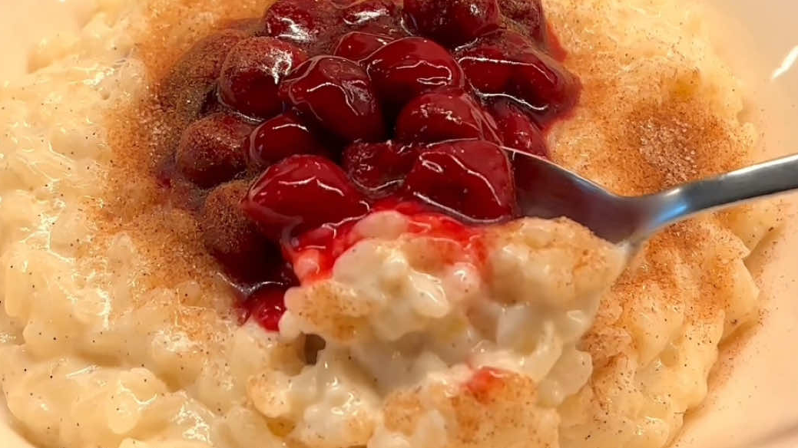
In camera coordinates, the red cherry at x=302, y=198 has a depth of 36 centimetres.
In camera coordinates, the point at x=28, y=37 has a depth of 45 centimetres.
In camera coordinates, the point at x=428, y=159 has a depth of 36 centimetres.
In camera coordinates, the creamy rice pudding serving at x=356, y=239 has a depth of 36 centimetres.
